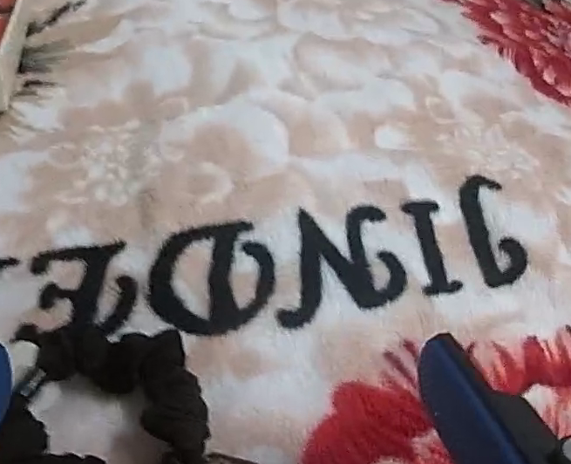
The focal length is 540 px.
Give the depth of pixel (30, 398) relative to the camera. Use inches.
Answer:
5.5 inches
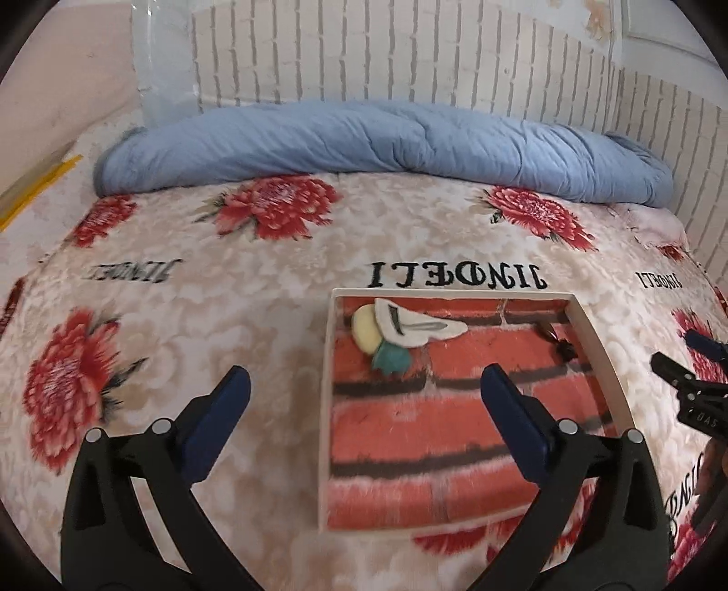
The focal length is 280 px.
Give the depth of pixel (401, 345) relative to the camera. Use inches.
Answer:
10.2 inches
